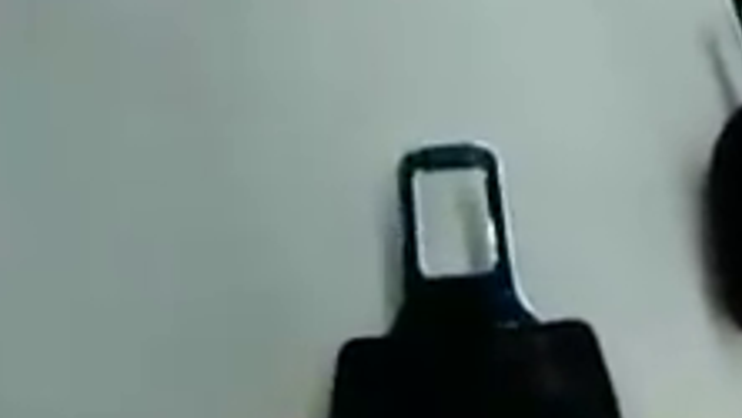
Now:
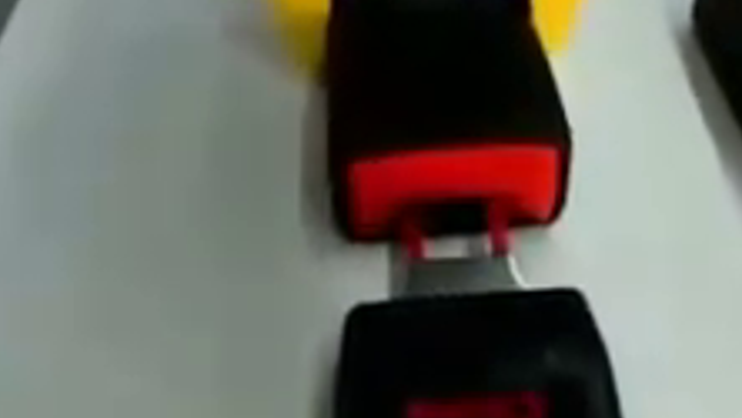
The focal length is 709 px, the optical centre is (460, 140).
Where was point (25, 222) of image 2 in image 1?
out of view
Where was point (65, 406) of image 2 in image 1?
out of view
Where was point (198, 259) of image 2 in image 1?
out of view
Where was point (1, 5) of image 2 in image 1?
out of view
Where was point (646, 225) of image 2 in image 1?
out of view
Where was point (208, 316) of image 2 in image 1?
out of view
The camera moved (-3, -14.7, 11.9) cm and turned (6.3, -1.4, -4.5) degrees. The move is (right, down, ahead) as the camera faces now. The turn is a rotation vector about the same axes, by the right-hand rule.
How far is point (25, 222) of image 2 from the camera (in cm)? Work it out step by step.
Same point in image 1: out of view, so can't triangulate
Estimated depth ~ 16.2 cm
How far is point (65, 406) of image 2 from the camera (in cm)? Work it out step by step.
Same point in image 1: out of view, so can't triangulate
Estimated depth ~ 13.2 cm
